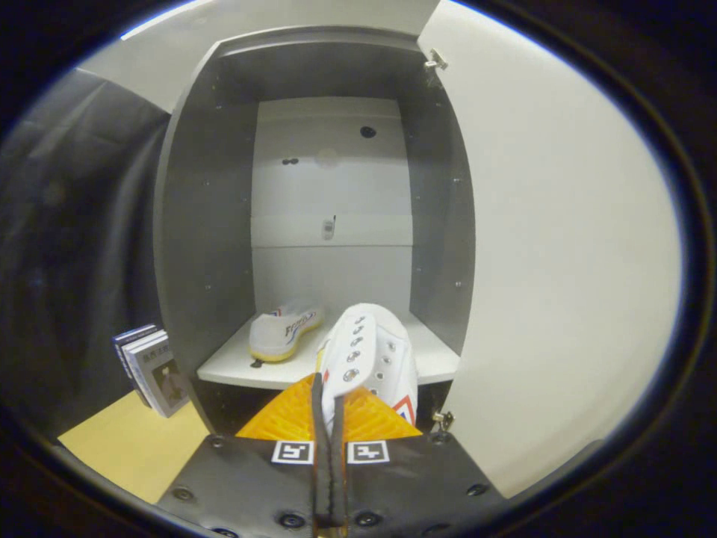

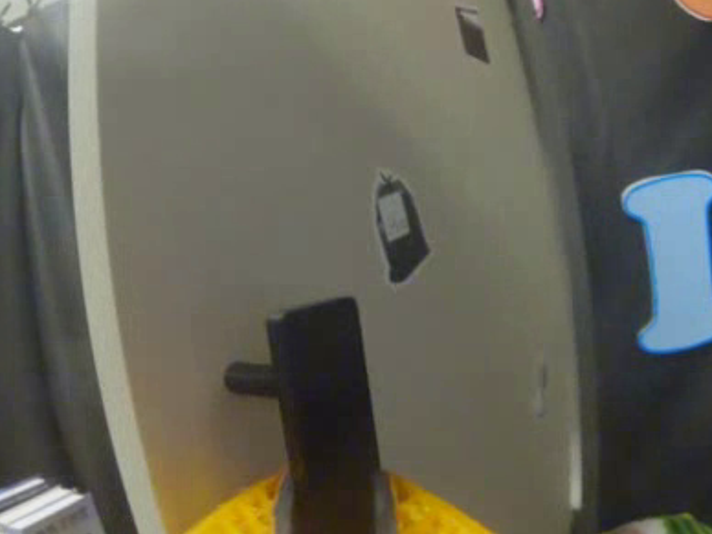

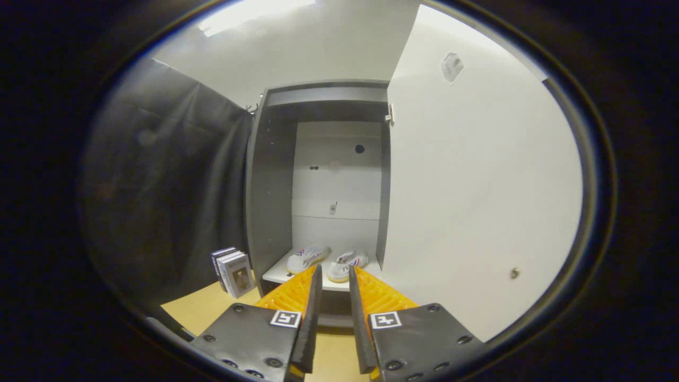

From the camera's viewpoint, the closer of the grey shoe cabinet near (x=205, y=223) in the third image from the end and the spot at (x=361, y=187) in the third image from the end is the grey shoe cabinet near (x=205, y=223) in the third image from the end.
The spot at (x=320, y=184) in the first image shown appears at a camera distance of 0.477 m.
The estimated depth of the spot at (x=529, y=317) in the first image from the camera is 0.162 m.
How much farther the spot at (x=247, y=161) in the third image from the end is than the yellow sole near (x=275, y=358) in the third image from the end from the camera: 0.141 m.
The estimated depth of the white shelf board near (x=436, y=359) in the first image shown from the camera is 0.296 m.
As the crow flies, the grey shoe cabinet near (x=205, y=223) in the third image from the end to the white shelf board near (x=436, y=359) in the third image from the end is 0.374 m.
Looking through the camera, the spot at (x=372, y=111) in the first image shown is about 0.471 m away.
